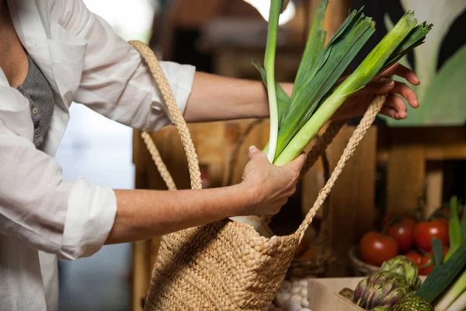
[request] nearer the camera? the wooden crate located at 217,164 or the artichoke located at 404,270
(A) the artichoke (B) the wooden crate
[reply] A
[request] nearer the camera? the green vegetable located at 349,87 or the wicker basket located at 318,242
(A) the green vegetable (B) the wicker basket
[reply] A
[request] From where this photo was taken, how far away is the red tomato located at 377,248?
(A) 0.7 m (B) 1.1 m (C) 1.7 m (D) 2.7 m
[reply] C
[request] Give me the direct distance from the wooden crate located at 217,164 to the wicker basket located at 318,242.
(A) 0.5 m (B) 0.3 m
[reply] B
